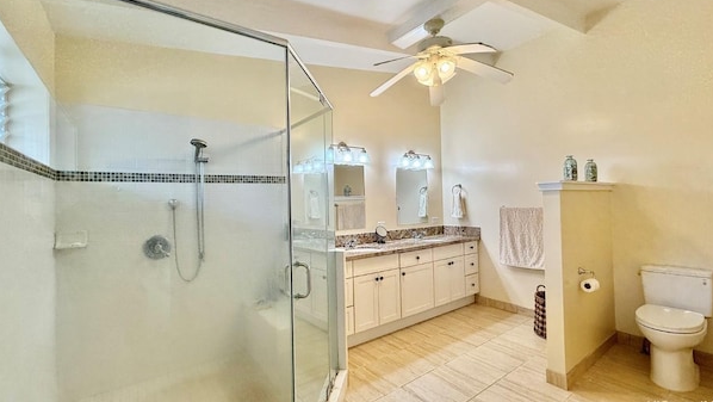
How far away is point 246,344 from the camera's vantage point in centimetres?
238

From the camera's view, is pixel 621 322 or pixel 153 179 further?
pixel 621 322

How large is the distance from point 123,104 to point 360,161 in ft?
7.06

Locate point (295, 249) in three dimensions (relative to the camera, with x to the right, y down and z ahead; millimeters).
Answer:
(-423, 332, 2215)

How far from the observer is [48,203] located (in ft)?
5.79

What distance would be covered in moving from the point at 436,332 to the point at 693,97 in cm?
277

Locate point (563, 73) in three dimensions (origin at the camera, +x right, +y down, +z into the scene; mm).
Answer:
(1986, -1231, 3170)

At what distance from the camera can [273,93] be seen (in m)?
2.76

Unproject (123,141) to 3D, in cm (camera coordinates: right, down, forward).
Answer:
(-157, -40, 213)

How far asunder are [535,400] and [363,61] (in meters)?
3.16

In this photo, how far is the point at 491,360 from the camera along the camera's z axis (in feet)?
8.53

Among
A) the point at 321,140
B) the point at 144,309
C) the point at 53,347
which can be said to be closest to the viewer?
the point at 53,347

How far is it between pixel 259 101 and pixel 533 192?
9.41 feet

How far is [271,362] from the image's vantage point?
222 centimetres

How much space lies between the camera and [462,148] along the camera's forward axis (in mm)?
4068

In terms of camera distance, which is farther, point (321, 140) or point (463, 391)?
point (321, 140)

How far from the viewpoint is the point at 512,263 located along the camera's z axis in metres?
3.57

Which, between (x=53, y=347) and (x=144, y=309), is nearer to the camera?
(x=53, y=347)

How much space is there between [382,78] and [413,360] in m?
2.95

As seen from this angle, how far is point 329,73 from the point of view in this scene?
3.36 metres

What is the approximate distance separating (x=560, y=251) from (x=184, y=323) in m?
2.68

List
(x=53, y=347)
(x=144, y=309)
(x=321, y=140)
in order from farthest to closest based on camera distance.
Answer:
(x=321, y=140) → (x=144, y=309) → (x=53, y=347)

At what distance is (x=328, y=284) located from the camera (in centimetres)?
244
